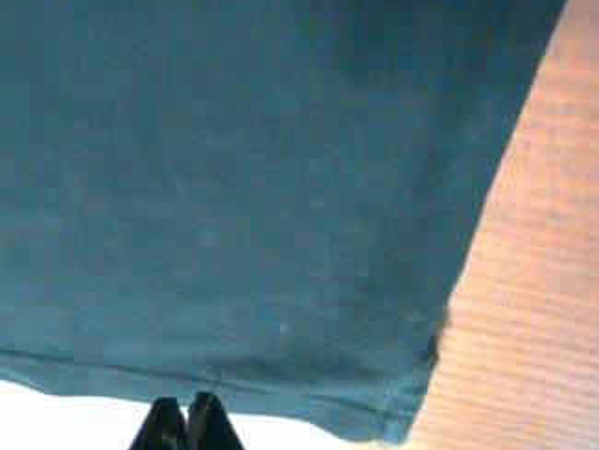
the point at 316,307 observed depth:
7in
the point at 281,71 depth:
5in
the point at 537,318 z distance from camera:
7in
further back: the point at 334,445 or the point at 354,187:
the point at 334,445
